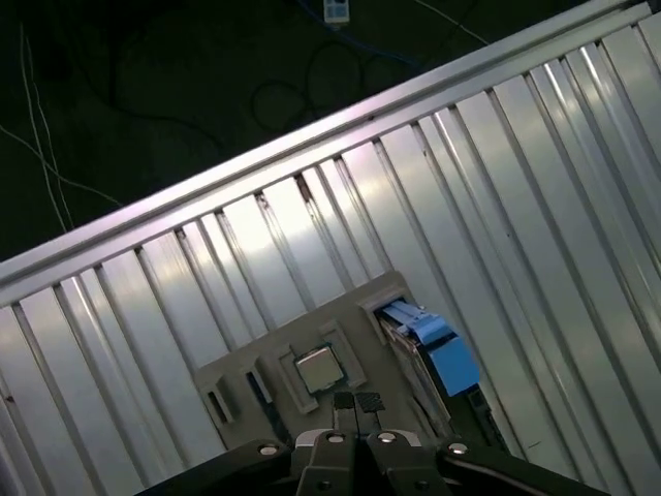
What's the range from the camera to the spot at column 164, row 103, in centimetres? 119.5
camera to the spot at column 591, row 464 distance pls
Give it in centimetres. 38.2
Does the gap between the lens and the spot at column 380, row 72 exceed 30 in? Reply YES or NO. YES
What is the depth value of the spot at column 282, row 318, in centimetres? 37.4
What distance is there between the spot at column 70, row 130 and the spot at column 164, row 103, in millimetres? 285
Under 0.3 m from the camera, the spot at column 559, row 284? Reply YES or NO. NO
